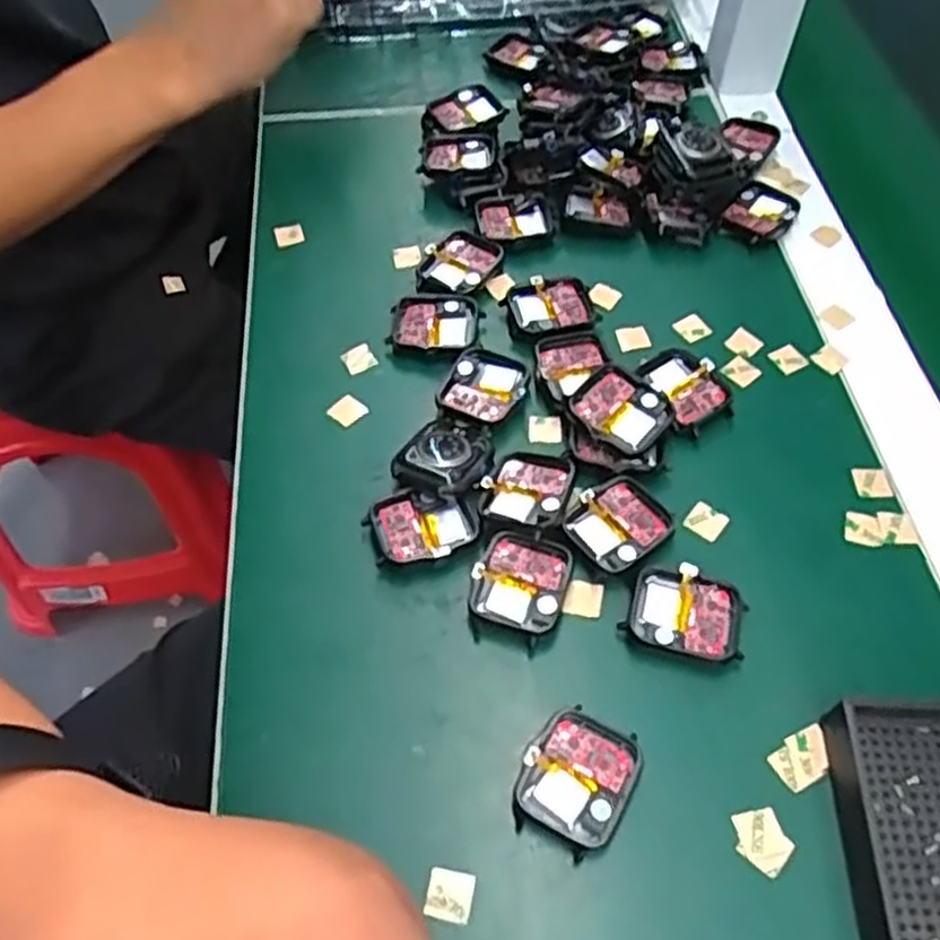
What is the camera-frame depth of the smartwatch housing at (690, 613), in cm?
34.6
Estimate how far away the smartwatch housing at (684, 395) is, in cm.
41.1
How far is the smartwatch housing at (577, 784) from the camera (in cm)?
31.0
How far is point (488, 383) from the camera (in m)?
0.411
